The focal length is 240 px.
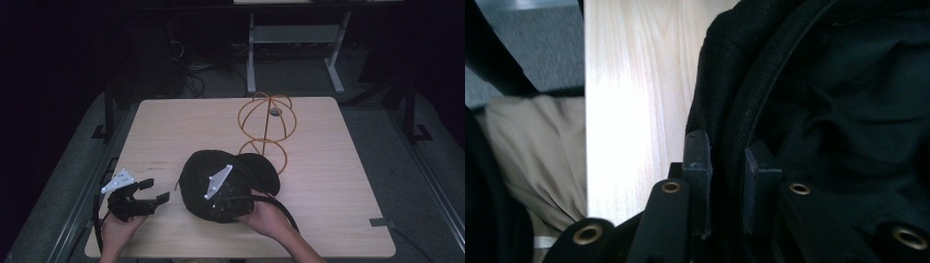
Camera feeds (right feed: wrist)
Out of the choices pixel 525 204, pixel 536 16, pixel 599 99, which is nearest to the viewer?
pixel 599 99

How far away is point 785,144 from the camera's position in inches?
6.43

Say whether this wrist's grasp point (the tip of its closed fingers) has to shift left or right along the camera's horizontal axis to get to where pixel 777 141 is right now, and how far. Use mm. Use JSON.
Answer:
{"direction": "right", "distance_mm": 47}

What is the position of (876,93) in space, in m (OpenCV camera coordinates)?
(0.133, -0.028, 0.175)

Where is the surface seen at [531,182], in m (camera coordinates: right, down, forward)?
(-0.184, 0.057, 0.262)

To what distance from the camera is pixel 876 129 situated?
17.4cm

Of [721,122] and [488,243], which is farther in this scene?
[488,243]

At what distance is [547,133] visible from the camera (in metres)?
0.273

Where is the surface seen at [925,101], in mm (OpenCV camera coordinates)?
(166, -22, 172)

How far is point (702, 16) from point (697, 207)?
19.3cm

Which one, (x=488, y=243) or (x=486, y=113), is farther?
(x=486, y=113)

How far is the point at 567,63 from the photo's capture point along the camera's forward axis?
919mm

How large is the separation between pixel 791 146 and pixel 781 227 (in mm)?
108

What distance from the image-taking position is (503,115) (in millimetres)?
280

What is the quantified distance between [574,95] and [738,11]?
0.986 ft

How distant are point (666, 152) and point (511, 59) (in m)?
0.341

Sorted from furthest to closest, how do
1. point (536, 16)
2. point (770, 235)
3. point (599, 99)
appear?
point (536, 16)
point (599, 99)
point (770, 235)

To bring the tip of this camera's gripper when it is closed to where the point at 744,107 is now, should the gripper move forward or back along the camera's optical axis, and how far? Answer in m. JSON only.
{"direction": "back", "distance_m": 0.034}

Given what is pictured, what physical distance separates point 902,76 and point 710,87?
0.541 ft

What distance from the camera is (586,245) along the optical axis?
0.166 feet

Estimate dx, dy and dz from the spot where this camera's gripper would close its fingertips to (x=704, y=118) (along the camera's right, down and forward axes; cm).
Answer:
(-0.6, -1.1, -2.0)

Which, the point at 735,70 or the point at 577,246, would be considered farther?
the point at 735,70

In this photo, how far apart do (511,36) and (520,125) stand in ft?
3.047

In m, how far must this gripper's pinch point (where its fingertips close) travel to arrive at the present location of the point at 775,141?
0.070

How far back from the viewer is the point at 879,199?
0.528 feet

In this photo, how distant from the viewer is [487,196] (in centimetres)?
22.7

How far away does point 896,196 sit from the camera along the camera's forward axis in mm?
162
